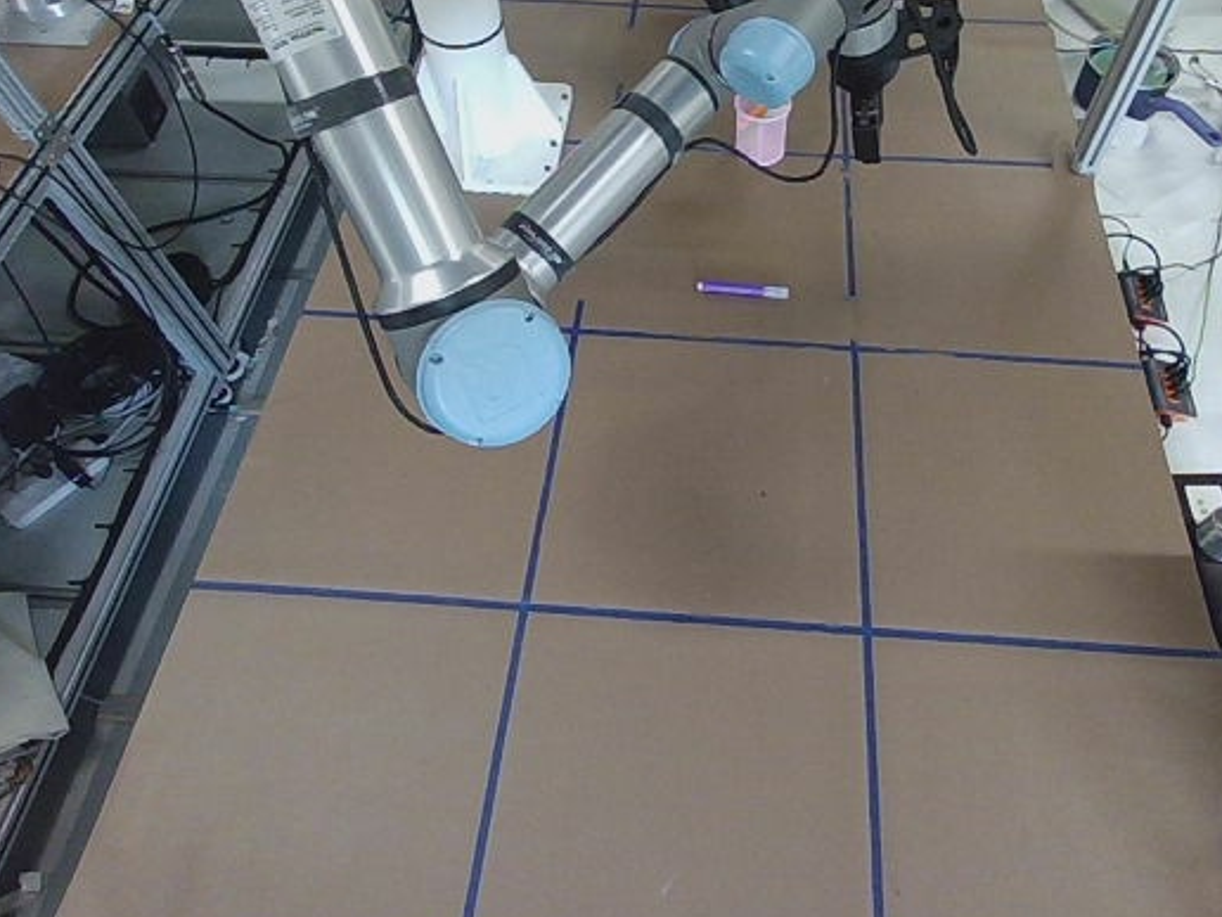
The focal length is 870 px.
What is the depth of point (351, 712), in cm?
95.9
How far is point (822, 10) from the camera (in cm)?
75.3
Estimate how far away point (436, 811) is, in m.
0.90
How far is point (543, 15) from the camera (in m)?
1.70
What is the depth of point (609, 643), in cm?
100.0
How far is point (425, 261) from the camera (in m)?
0.64
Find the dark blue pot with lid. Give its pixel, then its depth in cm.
(1152, 98), 160.6 cm
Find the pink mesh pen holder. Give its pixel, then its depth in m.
(761, 133), 1.419 m
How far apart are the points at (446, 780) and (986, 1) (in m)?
1.64
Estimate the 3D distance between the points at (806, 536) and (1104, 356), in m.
0.52
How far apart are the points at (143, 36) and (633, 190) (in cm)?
147.3
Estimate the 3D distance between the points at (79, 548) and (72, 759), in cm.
41.5
